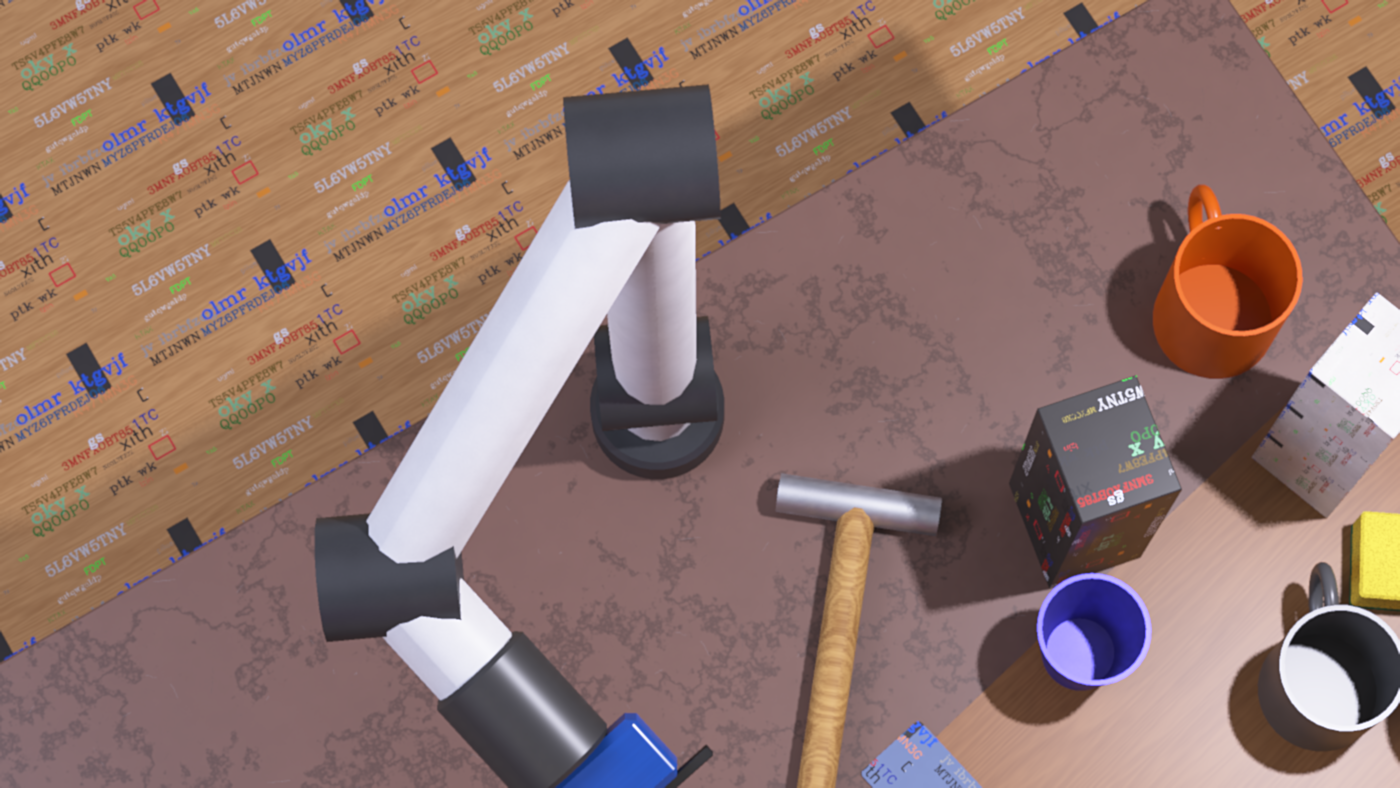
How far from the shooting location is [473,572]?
2106 millimetres

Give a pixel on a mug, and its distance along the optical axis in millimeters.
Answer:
(1330, 672), 2081 millimeters

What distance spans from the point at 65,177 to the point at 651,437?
3.482 feet

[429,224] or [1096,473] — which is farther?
[429,224]

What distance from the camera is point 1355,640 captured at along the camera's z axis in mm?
2071

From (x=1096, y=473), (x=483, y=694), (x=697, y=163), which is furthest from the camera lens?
(x=1096, y=473)

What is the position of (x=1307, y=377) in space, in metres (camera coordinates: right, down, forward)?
(0.379, -0.010, 1.930)

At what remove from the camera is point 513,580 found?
6.905ft

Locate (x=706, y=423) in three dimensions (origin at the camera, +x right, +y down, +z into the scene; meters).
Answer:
(0.004, 0.020, 2.098)

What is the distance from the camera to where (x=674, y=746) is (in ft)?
6.803

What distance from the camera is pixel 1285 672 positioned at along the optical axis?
6.827 ft

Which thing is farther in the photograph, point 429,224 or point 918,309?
point 429,224

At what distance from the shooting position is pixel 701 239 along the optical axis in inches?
115.41

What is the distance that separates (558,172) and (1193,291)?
0.939m

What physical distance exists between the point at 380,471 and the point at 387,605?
451 mm

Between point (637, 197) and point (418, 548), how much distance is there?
0.789 feet

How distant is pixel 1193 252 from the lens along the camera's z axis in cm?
211.5

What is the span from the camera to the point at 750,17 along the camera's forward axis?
2.992 metres
